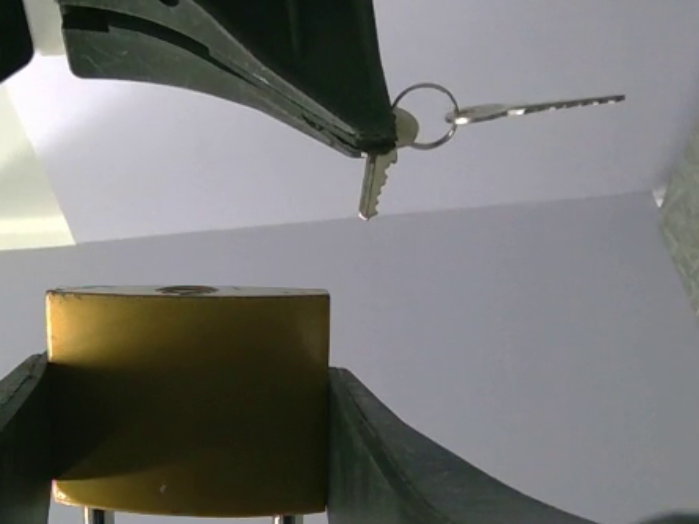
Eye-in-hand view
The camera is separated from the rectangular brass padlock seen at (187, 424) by 13 centimetres.
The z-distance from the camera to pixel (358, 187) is 102 centimetres.
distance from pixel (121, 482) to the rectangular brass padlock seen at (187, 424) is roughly 2 centimetres
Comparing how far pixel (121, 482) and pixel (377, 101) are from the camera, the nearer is pixel (121, 482).
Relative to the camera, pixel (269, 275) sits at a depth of 101 centimetres.
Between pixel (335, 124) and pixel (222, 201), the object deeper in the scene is pixel (222, 201).
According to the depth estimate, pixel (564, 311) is 94 centimetres from the camera.
